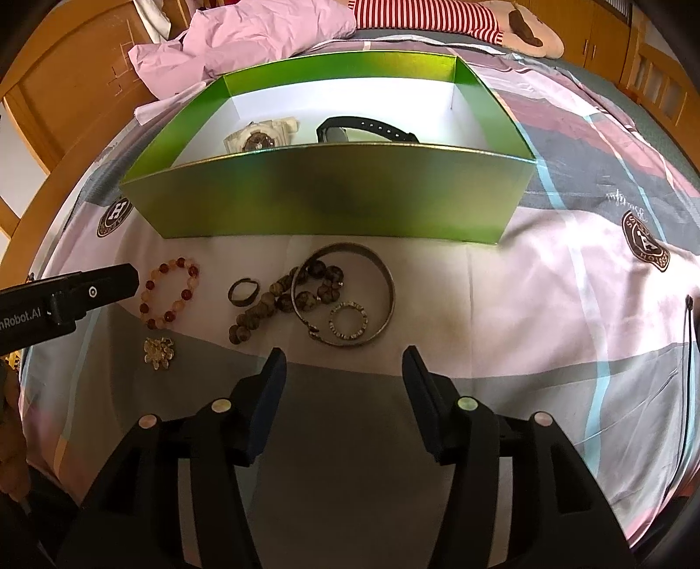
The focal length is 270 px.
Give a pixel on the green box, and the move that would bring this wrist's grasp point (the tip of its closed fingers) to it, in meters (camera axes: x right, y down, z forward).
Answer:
(333,196), offset (-0.008, -0.086, 0.015)

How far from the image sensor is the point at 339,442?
0.120 metres

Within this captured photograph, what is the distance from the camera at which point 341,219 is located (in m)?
0.162

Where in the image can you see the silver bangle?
[385,279]

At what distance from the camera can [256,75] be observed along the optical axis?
229 mm

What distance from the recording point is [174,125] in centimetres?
18.2

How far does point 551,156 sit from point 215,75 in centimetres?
57.8

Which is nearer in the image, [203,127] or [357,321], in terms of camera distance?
[357,321]

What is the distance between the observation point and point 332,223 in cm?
16.7

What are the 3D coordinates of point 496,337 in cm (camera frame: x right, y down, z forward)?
(8.6, 2.9, 13.4)

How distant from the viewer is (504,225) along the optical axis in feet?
0.471

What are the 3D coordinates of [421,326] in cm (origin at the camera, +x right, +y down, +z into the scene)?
(4.2, 2.2, 14.3)

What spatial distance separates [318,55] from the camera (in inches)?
8.24

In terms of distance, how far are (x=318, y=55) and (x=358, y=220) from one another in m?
0.215

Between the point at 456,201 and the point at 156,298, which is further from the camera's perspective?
the point at 156,298

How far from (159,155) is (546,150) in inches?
15.23

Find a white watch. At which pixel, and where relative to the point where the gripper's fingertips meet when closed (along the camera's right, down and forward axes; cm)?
(257, 135), offset (-7.7, -16.6, 6.9)

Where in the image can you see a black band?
(372, 128)

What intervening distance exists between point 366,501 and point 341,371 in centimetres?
7.3

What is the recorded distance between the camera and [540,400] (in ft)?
0.366

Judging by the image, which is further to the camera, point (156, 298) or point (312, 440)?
point (156, 298)
